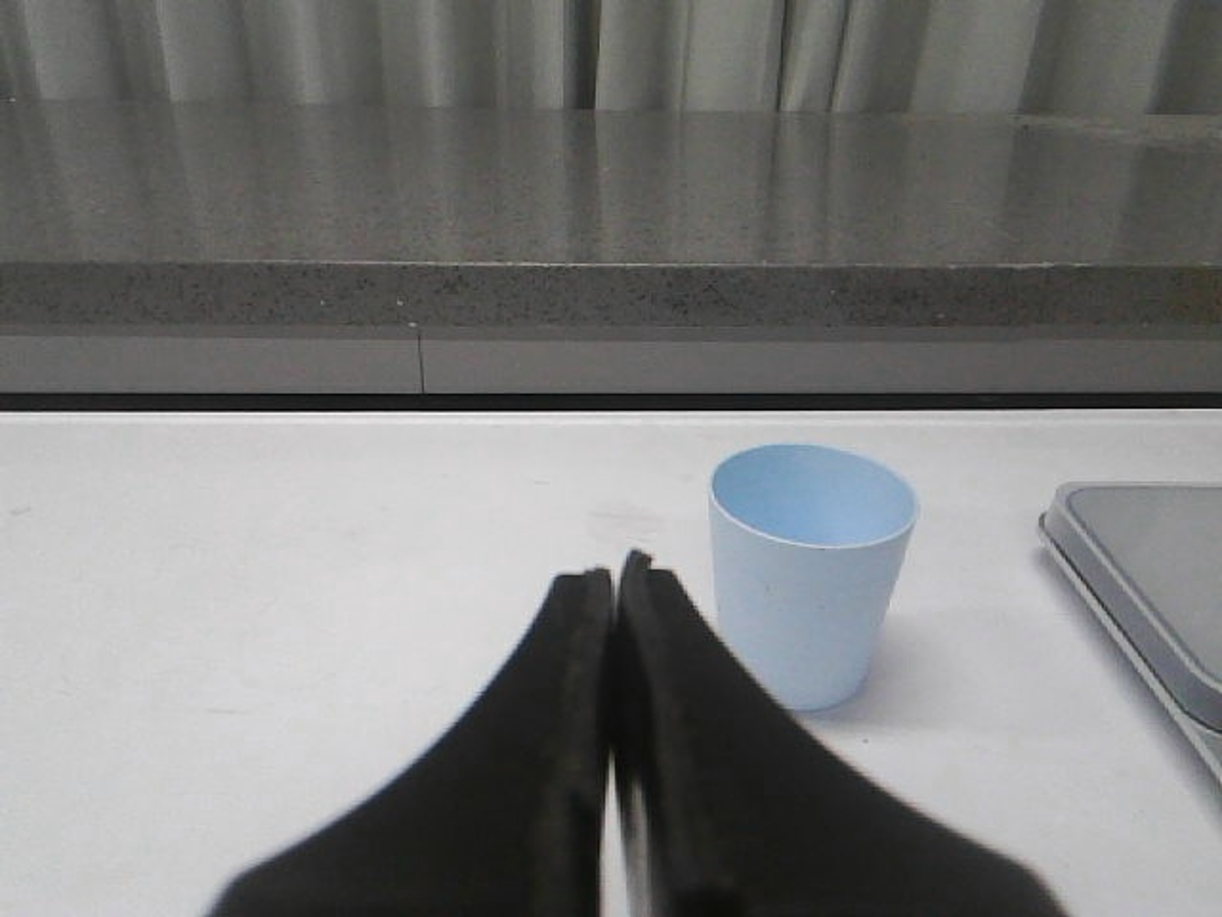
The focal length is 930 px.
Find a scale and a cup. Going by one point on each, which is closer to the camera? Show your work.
Scale: pixel (1146, 575), depth ≈ 37.7 cm
Cup: pixel (810, 568), depth ≈ 31.8 cm
Depths: 31.8 < 37.7
Closer: cup
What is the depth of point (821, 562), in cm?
31.6
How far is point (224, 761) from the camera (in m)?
0.333
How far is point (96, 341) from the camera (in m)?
0.567
